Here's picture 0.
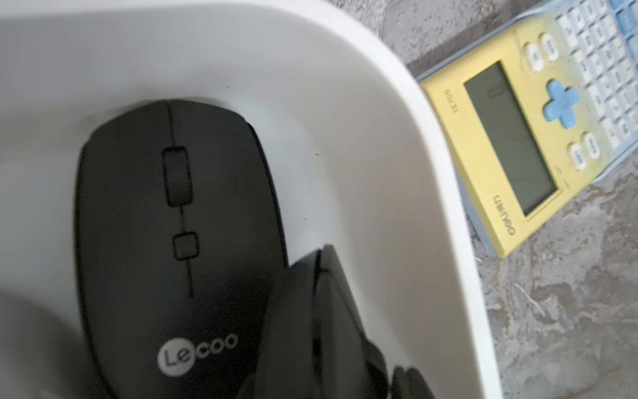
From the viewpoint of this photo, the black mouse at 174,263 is 10.7 cm away.
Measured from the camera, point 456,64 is 15.4 cm away.
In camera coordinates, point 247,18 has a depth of 8.5 cm.
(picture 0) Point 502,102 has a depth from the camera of 15.9 cm.
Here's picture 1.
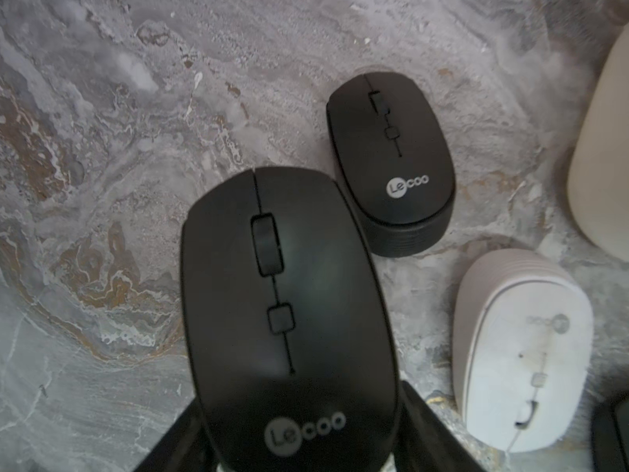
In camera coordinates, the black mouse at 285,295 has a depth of 6.3 cm.
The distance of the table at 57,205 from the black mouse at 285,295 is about 17.7 cm.
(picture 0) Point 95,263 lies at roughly 10.5 cm from the camera.
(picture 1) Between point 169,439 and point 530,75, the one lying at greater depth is point 530,75.
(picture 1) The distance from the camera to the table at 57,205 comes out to 15.4 cm.
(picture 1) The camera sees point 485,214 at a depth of 15.7 cm.
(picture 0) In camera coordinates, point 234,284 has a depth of 10.9 cm.
